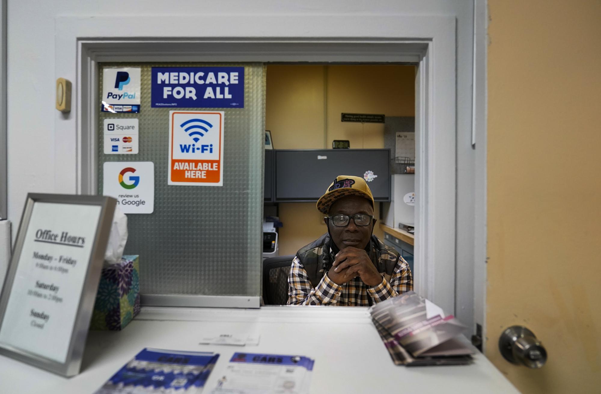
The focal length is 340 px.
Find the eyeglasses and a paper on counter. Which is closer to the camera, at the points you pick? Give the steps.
Eyeglasses: pixel (346, 219), depth ~ 117.3 cm
Paper on counter: pixel (230, 338), depth ~ 61.1 cm
Depths: 61.1 < 117.3
Closer: paper on counter
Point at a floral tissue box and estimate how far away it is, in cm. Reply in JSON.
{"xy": [117, 294], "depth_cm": 62.2}
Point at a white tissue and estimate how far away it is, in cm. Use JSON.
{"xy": [116, 237], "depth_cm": 61.1}
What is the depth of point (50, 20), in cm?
72.1
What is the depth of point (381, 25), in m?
0.69
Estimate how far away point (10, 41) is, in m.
0.72
